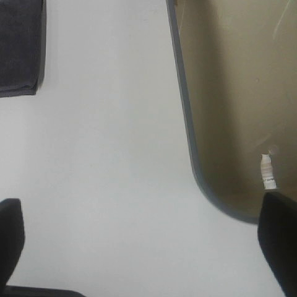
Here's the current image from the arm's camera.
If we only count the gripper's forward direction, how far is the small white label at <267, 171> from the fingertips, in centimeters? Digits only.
28.0
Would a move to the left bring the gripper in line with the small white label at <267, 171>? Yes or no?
no
